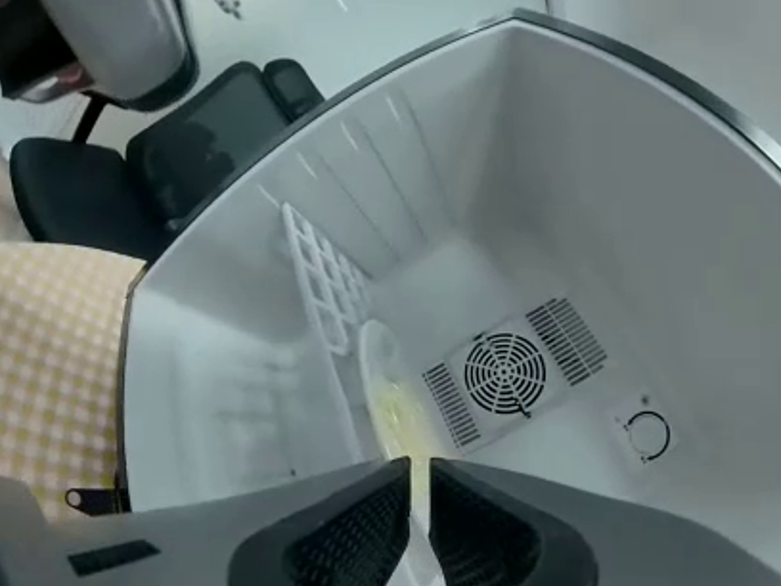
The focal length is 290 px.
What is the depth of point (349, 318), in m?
0.22
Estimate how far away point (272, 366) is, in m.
0.35
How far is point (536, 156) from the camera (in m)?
0.24
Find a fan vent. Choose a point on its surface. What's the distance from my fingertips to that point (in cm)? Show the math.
Where the fingertips would meet: at (405, 457), depth ~ 10.7 cm
Fan vent: at (506, 366), depth ~ 28.1 cm
Forward = object depth - fingertip depth = 28.1 - 10.7 = 17.4 cm
Right of the fingertips ~ 9.0 cm
Down from the fingertips ~ -0.8 cm
Distance = sqrt(forward**2 + right**2 + down**2) = sqrt(17.4**2 + 9.0**2 + (-0.8)**2) = 19.6 cm
